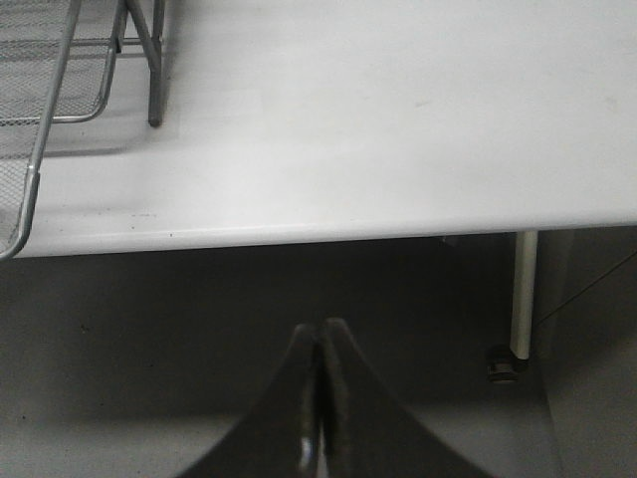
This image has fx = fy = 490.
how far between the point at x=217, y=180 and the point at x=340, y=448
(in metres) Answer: 0.372 meters
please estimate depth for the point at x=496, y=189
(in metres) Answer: 0.411 meters
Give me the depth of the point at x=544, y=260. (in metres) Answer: 0.870 meters
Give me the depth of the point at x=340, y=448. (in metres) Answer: 0.067 meters
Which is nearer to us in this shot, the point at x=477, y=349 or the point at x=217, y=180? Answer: the point at x=217, y=180
